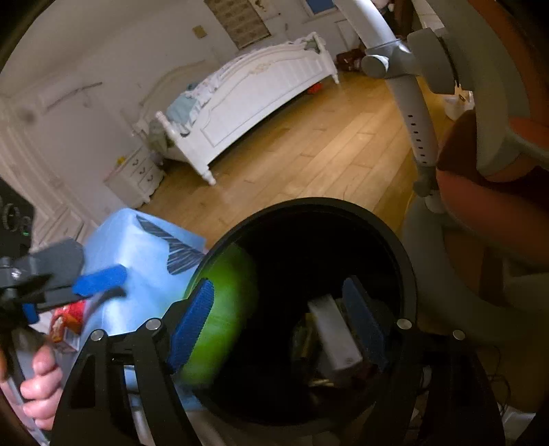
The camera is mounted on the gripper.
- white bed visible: yep
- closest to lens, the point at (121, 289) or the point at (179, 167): the point at (121, 289)
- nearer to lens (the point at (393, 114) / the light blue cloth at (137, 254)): the light blue cloth at (137, 254)
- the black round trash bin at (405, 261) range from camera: 6 inches
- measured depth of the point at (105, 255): 9 inches
